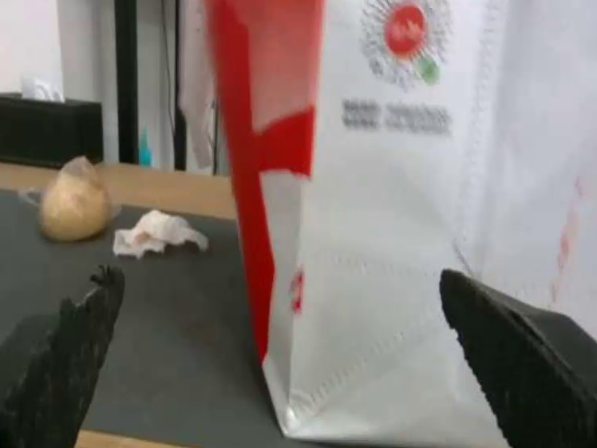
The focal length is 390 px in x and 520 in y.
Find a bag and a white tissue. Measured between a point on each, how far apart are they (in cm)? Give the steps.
Bag: at (417, 136), depth: about 21.3 cm
White tissue: at (159, 229), depth: about 49.8 cm
Offset across the image: about 21.2 cm
Depth offset = 49.8 - 21.3 = 28.5 cm
Straight-line distance = sqrt(offset across the image^2 + depth offset^2) = sqrt(21.2^2 + 28.5^2) = 35.5 cm
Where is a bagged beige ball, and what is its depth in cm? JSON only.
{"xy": [74, 213], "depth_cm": 47.8}
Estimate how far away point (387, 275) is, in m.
0.232
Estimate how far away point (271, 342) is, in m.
0.271
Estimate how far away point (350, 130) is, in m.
0.219
